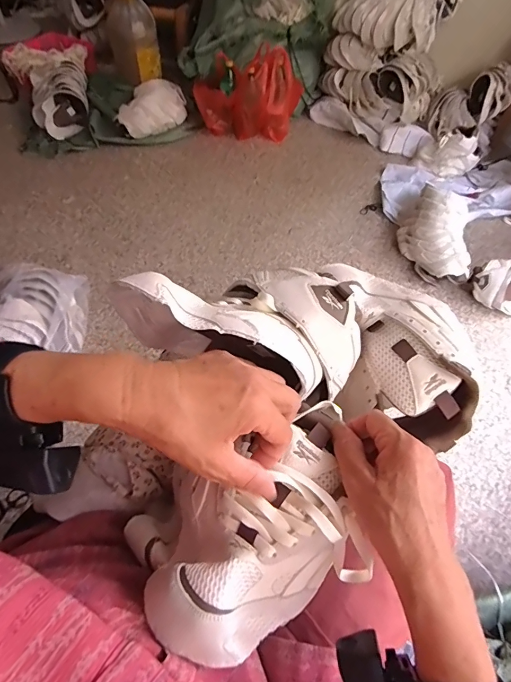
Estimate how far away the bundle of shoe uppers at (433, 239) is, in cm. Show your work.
Edges: (432, 185), (432, 277)
Physical size ≈ 28.4 cm
Size in the image = 277 - 185 = 92 px
Focal length ≈ 390 px
Distance = focal length * physical size / size in the image = 390 * 28.4 / 92 = 120.4 cm
